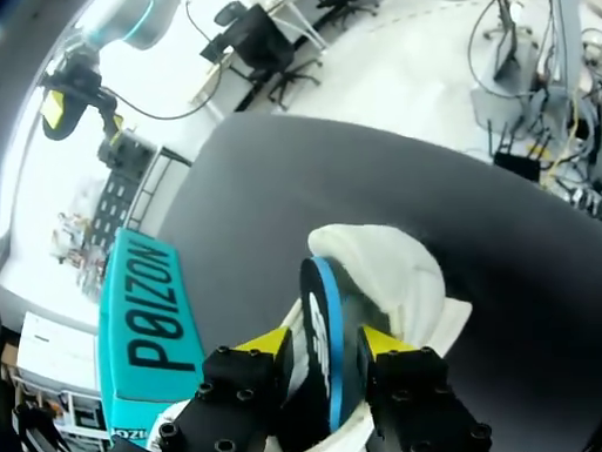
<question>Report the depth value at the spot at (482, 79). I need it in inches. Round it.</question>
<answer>23 inches from the camera.</answer>
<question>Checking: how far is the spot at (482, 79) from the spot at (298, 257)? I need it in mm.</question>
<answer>About 916 millimetres.</answer>
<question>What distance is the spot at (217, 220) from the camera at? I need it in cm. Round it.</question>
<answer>I'd say 45 centimetres.</answer>
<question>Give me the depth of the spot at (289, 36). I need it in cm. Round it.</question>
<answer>Roughly 255 centimetres from the viewpoint.</answer>
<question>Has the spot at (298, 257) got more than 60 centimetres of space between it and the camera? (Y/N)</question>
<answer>N</answer>
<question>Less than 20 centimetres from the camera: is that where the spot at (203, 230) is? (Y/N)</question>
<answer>N</answer>
